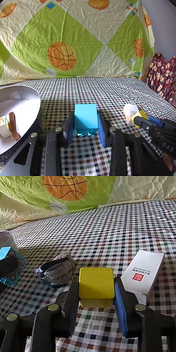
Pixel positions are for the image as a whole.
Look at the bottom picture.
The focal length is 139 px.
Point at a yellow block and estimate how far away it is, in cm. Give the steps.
Location: (96, 285)
Edge pixels: (78, 287), (114, 287)
Size in the image = 114 - 78 = 36 px
Actual size ≈ 2.8 cm
Distance from the camera = focal length * actual size / size in the image = 139 * 2.8 / 36 = 10.8 cm
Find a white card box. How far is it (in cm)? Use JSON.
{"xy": [143, 270], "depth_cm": 16.2}
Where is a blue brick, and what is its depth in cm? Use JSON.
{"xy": [2, 254], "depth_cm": 14.5}
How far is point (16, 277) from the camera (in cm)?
14.7
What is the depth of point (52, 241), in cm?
35.2
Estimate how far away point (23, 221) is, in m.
0.56
